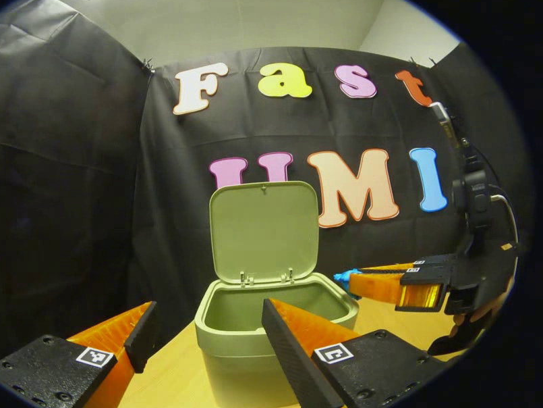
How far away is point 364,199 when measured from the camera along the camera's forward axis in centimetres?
75.0

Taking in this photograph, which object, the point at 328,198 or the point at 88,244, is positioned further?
the point at 328,198

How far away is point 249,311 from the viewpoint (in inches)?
14.34

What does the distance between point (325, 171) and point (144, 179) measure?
2.363ft

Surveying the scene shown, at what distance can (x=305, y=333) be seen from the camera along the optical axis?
0.096 meters

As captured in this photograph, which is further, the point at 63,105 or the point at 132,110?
the point at 132,110

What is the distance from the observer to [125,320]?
0.294 feet

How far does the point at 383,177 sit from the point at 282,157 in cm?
40.5

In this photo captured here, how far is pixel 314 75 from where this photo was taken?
79.0 cm

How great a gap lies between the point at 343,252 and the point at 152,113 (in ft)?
3.416

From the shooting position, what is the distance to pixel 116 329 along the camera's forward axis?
0.076m

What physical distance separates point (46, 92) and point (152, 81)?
666 mm

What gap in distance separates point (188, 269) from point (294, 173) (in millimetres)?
598

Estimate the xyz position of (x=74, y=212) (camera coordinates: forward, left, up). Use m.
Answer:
(0.398, 0.518, -0.026)

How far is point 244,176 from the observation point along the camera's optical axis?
0.771m

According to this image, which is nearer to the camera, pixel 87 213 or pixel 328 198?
pixel 87 213

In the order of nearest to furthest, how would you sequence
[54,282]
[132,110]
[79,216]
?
1. [54,282]
2. [79,216]
3. [132,110]

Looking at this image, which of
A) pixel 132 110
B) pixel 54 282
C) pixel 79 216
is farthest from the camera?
pixel 132 110

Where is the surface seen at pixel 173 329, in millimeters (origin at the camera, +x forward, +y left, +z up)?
(807, 429, -706)

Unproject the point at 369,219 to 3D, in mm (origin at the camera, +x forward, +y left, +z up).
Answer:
(751, -373, -61)

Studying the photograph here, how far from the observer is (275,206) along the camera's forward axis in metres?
0.372

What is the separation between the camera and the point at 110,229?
22.42 inches

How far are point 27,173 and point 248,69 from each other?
0.944 m
